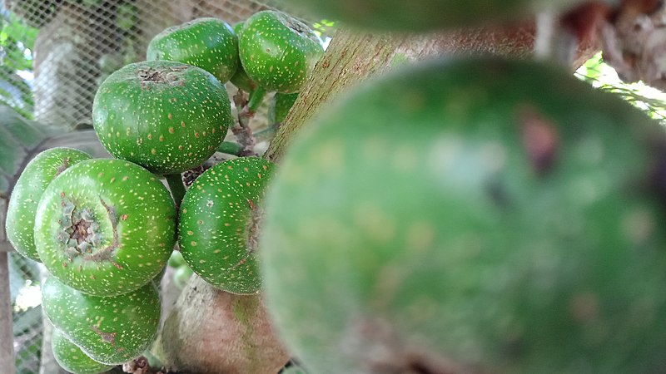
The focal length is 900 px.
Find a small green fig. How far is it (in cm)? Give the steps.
Location: (162, 115)
Opposite edges: (92, 110), (231, 119)
Apparent size = sqrt((231 - 92)^2 + (119 - 110)^2) = 139 px
Physical size ≈ 4.2 cm
Depth = focal length * physical size / apparent size = 900 * 4.2 / 139 = 27.2 cm
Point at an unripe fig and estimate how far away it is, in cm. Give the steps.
Location: (106, 227)
Opposite edges: (36, 238), (176, 214)
Apparent size = sqrt((176 - 36)^2 + (238 - 214)^2) = 142 px
Physical size ≈ 4.0 cm
Depth = focal length * physical size / apparent size = 900 * 4.0 / 142 = 25.4 cm
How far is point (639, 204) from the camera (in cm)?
14.8
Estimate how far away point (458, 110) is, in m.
0.152
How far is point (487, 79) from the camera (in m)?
0.156
